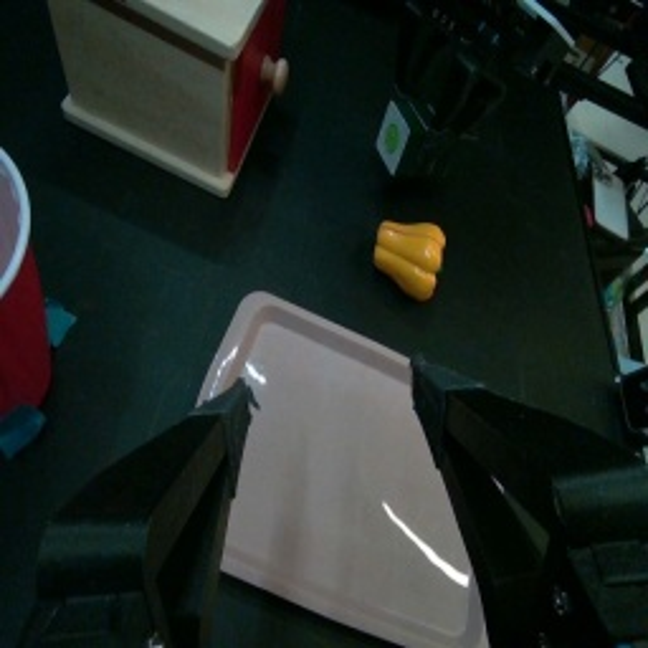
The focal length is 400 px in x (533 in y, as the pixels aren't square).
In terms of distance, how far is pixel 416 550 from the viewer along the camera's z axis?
0.278 meters

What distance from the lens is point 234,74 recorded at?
284mm

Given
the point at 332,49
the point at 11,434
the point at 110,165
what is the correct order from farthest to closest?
the point at 332,49
the point at 110,165
the point at 11,434

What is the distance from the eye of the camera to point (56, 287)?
286 mm

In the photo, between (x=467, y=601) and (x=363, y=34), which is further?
(x=363, y=34)

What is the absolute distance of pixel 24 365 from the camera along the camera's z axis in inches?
8.40

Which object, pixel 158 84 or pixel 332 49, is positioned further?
pixel 332 49

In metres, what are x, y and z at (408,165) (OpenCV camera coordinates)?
(0.077, -0.112, 0.367)

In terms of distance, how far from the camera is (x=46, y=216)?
0.304 metres

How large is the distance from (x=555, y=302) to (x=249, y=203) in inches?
12.66

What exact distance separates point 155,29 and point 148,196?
0.100 meters

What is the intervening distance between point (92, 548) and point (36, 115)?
387mm

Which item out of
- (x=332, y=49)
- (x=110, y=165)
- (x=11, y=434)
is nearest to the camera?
(x=11, y=434)

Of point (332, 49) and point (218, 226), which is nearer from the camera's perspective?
point (218, 226)

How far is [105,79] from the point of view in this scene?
312mm

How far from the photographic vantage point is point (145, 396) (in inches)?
10.72

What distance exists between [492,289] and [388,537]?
0.717ft

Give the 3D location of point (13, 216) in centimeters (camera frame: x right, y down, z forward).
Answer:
(-15.2, -4.1, 19.2)

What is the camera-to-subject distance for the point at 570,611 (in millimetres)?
55

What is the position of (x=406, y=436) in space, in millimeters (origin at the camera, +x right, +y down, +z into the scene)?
(63, 64, 309)

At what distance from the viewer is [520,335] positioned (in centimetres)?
38.3

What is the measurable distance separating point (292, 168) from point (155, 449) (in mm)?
337

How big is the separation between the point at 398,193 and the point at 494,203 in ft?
0.394
